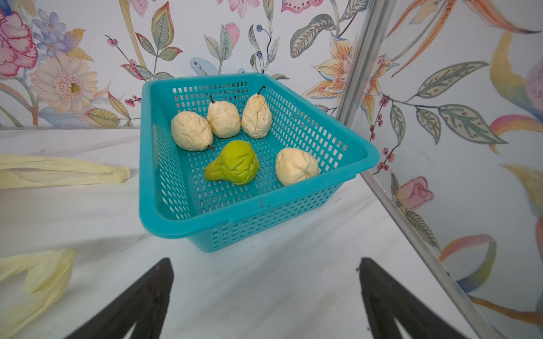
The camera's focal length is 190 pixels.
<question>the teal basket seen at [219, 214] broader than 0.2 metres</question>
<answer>Yes</answer>
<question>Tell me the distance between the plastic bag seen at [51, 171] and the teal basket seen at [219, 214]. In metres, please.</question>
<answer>0.354</answer>
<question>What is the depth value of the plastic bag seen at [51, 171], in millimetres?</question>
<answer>311</answer>
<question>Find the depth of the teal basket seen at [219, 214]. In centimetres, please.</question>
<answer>15.0</answer>
